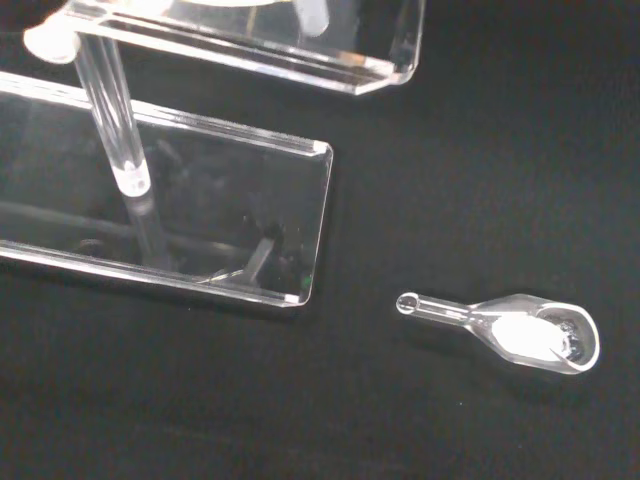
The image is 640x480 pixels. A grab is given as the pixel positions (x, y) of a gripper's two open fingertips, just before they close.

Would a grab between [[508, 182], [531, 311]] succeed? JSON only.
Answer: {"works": false, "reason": "finger_hits_object"}

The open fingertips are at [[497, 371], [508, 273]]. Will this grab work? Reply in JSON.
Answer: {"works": true}

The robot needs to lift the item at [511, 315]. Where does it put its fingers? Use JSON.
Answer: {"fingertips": [[516, 259], [530, 401]]}

